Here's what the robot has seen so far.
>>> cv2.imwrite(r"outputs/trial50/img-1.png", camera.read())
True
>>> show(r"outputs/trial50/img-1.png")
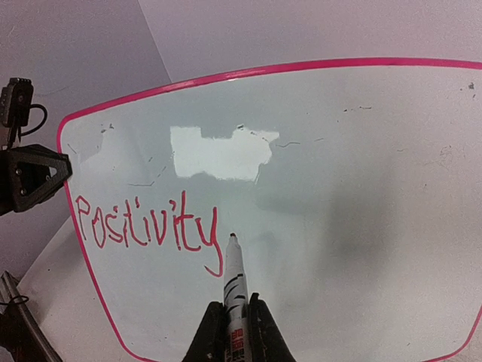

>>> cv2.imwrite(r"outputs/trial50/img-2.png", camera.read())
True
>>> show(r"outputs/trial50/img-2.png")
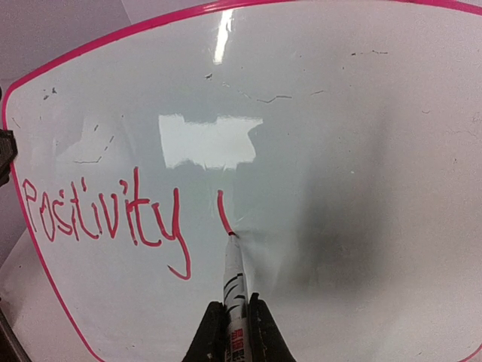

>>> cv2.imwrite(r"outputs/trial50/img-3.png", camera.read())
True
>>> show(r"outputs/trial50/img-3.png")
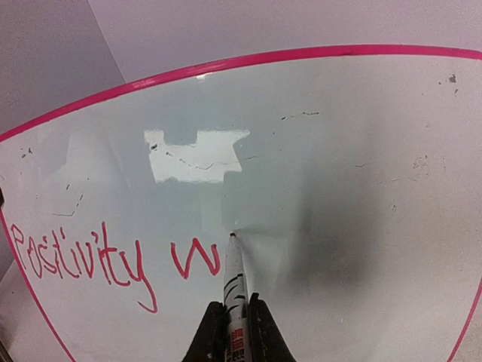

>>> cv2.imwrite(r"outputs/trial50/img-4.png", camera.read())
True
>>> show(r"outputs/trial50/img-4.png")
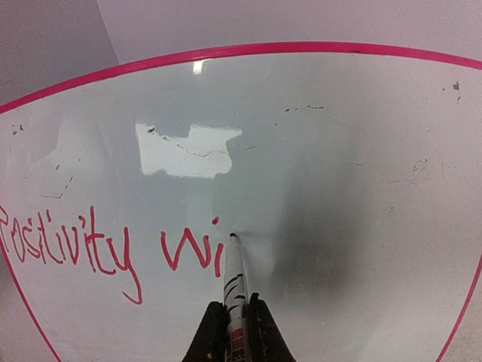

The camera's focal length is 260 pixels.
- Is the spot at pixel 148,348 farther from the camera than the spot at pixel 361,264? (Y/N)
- Y
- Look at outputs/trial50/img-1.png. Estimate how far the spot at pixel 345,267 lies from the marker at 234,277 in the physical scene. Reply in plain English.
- Around 11.9 cm.
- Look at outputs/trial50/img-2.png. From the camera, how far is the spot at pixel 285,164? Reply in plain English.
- I'd estimate 13.0 cm.
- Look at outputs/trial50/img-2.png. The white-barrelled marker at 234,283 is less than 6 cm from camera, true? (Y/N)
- N
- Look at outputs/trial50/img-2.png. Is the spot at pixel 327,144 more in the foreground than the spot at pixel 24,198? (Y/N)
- Y
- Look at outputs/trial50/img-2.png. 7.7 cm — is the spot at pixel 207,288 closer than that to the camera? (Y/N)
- N
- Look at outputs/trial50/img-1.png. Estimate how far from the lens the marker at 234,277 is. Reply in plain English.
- Approximately 10.5 cm.
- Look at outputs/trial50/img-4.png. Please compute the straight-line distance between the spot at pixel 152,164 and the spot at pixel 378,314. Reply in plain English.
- Around 18.4 cm, point to point.
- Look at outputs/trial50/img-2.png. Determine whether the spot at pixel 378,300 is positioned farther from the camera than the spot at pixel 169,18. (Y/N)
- Y
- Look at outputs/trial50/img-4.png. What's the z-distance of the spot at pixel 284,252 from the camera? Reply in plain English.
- About 14.6 cm.
